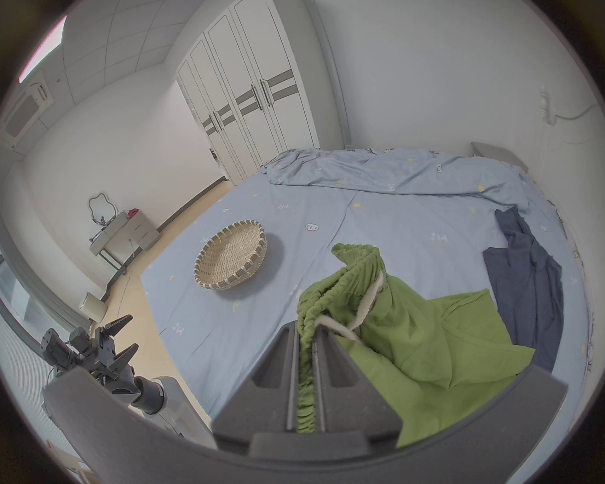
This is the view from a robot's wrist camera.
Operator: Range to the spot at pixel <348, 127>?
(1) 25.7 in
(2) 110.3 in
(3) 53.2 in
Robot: (3) 53.2 in
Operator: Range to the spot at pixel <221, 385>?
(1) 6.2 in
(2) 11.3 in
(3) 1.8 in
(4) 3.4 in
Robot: (2) 11.3 in
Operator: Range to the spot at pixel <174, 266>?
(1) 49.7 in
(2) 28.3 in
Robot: (2) 28.3 in
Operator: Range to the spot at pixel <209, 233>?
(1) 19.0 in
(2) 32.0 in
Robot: (2) 32.0 in
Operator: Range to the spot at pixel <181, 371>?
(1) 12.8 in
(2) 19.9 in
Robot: (1) 12.8 in
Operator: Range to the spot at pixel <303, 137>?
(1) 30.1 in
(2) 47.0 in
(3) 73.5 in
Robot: (2) 47.0 in
